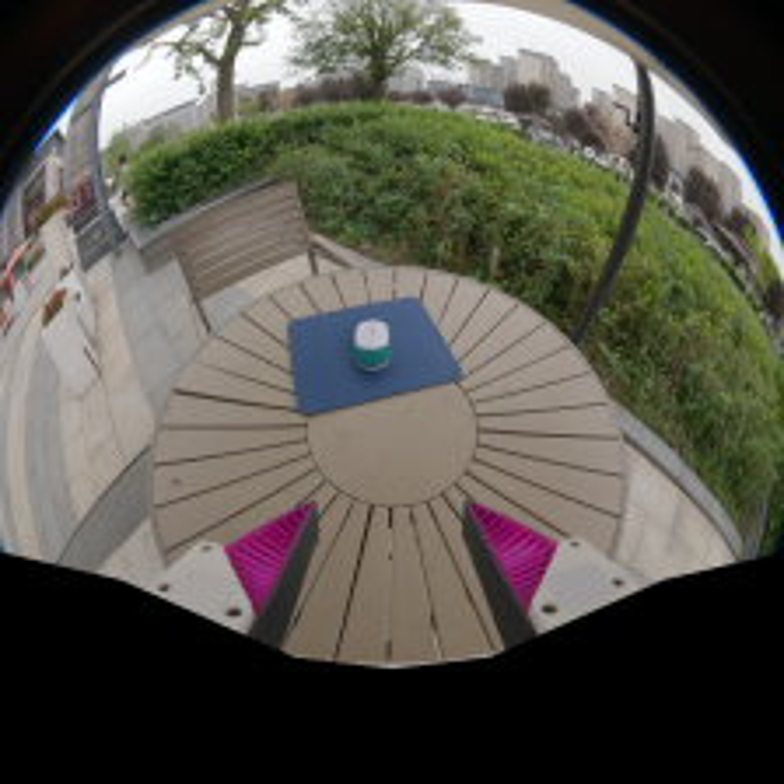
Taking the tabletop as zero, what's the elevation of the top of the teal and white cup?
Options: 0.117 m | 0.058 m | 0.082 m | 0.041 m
0.041 m

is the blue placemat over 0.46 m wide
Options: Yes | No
No

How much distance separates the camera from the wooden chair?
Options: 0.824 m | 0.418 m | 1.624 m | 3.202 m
0.824 m

